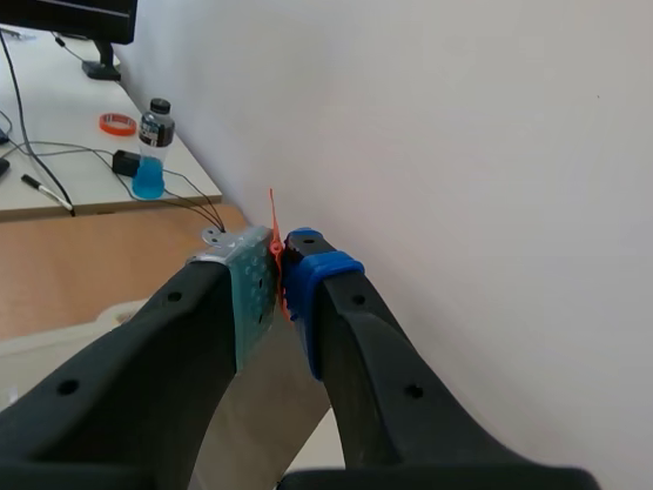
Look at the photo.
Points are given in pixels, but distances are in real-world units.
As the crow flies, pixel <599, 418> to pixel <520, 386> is 102 mm.
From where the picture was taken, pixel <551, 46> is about 544 mm away.
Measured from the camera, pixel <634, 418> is 540 mm away.
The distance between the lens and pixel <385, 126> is 755 mm.
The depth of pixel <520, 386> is 644 mm.
